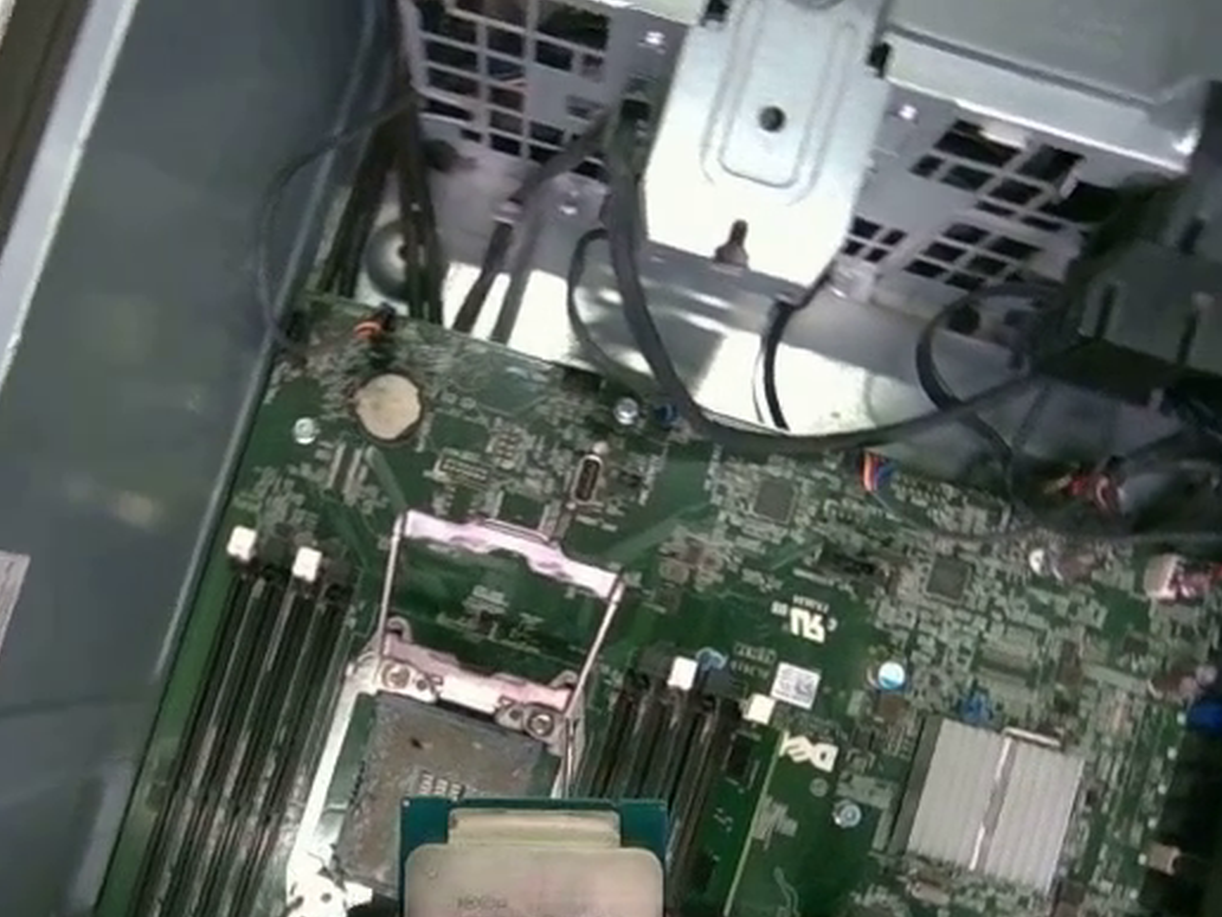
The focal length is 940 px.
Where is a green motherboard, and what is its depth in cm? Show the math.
Location: (804, 659)
Opposite edges: (186, 638), (1129, 916)
Span in pixels = sqrt((1129 - 186)^2 + (916 - 638)^2) = 983 px
Real span ≈ 30.0 cm
Depth = focal length * real span / span in pixels = 940 * 30.0 / 983 = 28.7 cm
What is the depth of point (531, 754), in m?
0.284
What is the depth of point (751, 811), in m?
0.260
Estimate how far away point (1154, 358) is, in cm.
21.9
